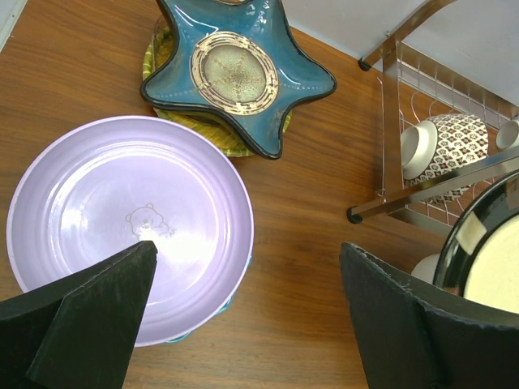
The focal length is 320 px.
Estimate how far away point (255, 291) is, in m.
0.34
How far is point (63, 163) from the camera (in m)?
0.26
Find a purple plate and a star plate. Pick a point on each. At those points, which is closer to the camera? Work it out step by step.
Purple plate: at (130, 211), depth: about 28.8 cm
Star plate: at (244, 73), depth: about 36.1 cm
Compare the depths: 28.8 < 36.1
Answer: purple plate
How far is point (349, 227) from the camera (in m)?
0.41
